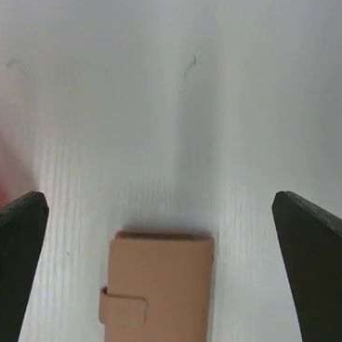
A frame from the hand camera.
distance from camera to the closed tan leather-like card holder at 159,302 (cm): 28.4
Euclidean the white tabletop at 142,42–the closed tan leather-like card holder at 159,302 (cm): 19.0
distance camera to the white tabletop at 142,42 (cm): 30.0
estimated depth of pixel 265,177 (cm): 30.7
camera range to pixel 256,148 (cm): 30.5
range offset pixel 285,143 behind pixel 29,204 (cm): 17.5
pixel 12,40 range from camera (cm): 29.9
distance pixel 274,119 to pixel 256,148 (cm): 2.6
